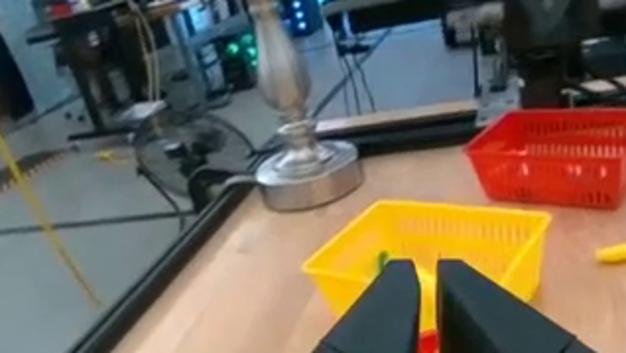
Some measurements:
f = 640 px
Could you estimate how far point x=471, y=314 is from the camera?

3.2 inches

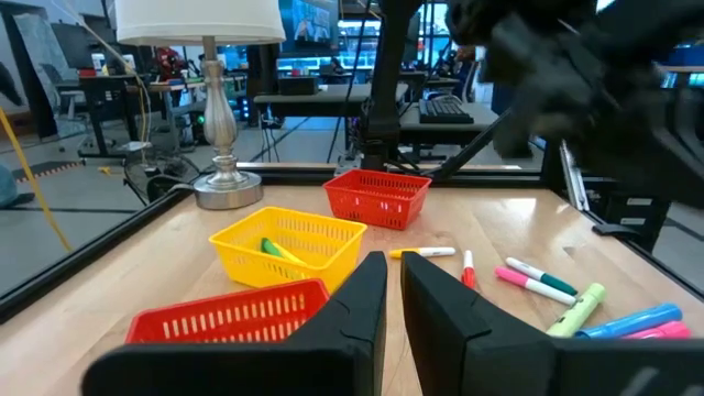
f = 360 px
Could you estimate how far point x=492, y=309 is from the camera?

2.7 inches

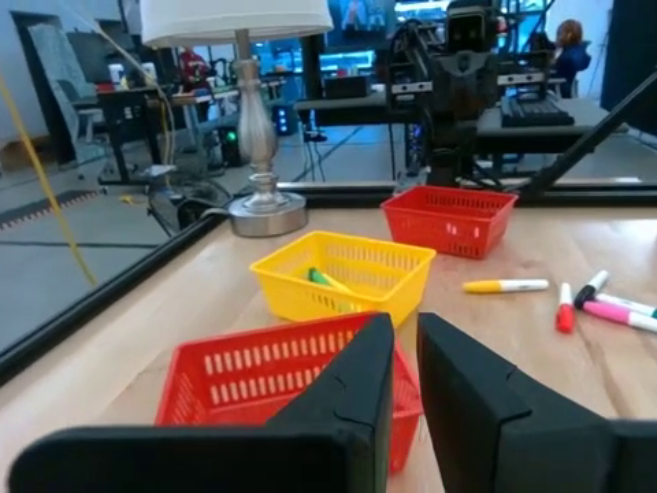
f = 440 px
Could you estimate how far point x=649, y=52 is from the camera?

130.4 inches

